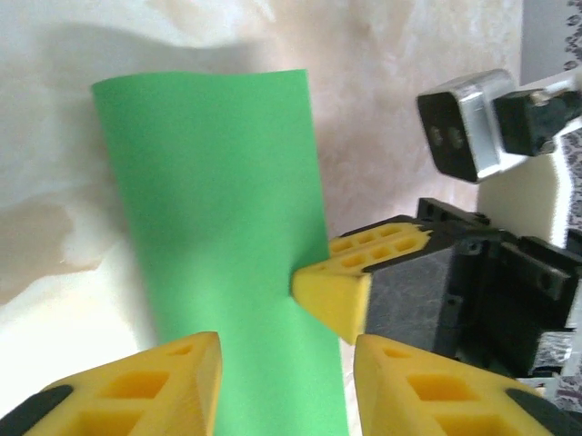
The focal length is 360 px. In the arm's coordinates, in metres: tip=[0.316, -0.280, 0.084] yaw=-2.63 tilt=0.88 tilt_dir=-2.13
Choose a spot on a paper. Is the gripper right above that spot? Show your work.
Paper: pixel (219, 228)
Where the gripper would land: (180, 306)
Offset right in the picture: about 0.012 m
Offset up in the picture: about 0.029 m
Picture right, in the arm's axes = (cos(yaw), sin(yaw)) = (cos(-2.63), sin(-2.63)) = (-0.872, -0.490)
Picture up, in the arm's axes = (-sin(yaw), cos(yaw)) = (0.490, -0.872)
Move = offset right * picture right + offset up * picture up = 0.012 * (-0.872, -0.490) + 0.029 * (0.490, -0.872) = (0.004, -0.031) m
New position = tip + move = (0.316, -0.280) + (0.004, -0.031) = (0.320, -0.311) m
Distance to move = sqrt(0.004^2 + (-0.031)^2) = 0.031 m
Lined up (within 0.02 m)? 0.031 >= 0.02, so no
